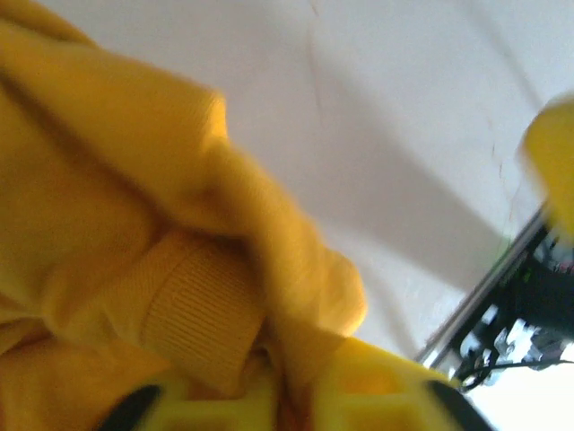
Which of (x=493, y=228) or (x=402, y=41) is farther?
(x=493, y=228)

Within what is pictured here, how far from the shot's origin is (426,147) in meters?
0.30

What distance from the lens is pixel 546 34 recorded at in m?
0.34

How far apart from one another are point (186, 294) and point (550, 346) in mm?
434

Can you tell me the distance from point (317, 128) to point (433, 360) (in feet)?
0.78

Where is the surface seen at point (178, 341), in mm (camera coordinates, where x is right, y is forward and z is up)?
(-22, 72, -26)

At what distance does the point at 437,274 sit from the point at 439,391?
27.8 centimetres

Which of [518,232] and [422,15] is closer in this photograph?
[422,15]

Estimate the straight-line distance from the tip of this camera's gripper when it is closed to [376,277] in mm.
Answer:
211

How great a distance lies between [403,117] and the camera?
0.29 meters

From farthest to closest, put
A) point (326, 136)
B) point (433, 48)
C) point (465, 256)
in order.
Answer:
point (465, 256)
point (433, 48)
point (326, 136)

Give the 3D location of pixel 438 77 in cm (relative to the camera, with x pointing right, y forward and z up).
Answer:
(12.8, 29.8, 11.7)

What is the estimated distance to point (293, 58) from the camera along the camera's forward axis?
0.25m

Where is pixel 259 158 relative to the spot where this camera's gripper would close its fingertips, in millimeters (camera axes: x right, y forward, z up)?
(-21, 153, 74)

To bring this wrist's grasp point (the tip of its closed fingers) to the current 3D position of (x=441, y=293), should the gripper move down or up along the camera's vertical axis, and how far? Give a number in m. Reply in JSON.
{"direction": "down", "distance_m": 0.036}

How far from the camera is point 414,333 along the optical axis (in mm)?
312

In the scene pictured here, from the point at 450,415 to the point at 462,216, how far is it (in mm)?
300

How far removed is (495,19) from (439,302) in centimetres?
26.1

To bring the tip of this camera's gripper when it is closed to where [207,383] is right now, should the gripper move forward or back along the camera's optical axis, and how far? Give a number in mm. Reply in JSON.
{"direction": "back", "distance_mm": 26}

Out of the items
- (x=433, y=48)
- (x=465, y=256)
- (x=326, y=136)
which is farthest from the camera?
(x=465, y=256)

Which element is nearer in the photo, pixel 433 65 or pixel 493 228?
pixel 433 65

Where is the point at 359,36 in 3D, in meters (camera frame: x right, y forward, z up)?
(0.055, 0.267, 0.136)

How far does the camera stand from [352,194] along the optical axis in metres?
0.28

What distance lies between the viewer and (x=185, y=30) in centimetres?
22.1

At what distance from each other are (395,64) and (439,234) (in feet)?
0.49

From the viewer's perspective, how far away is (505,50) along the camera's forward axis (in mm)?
324

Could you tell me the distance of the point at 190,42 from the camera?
0.731 ft
